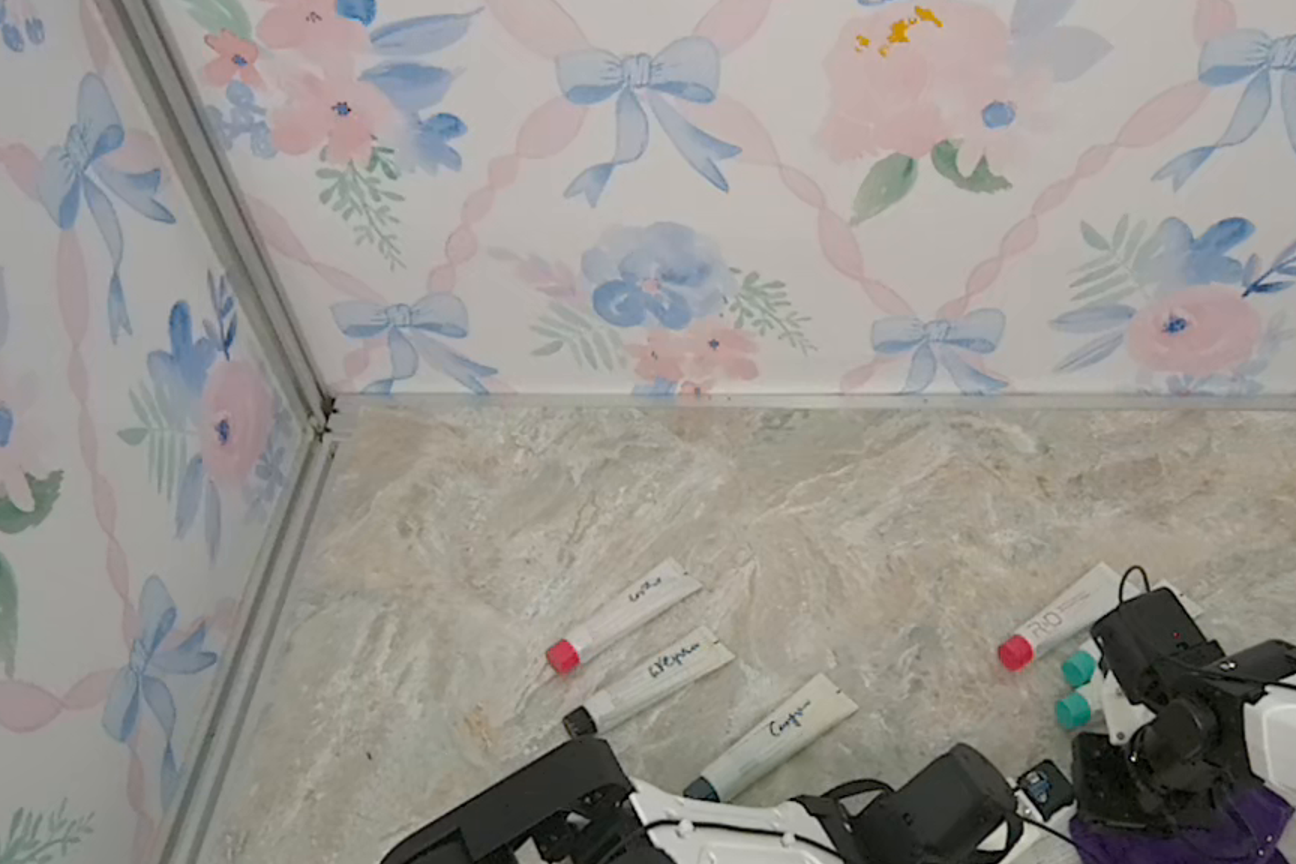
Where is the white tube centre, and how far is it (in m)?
(819, 708), 0.989 m
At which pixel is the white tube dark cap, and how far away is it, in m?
(683, 663), 1.013 m
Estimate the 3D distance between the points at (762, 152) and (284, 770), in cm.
69.4
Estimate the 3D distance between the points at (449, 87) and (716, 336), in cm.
36.1
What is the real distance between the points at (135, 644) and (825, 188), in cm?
72.8
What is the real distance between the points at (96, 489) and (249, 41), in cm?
39.7
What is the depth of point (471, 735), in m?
0.985
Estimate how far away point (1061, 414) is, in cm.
123.0
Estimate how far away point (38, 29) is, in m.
0.817
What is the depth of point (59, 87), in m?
0.860
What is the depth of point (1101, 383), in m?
1.256
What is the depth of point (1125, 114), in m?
1.007
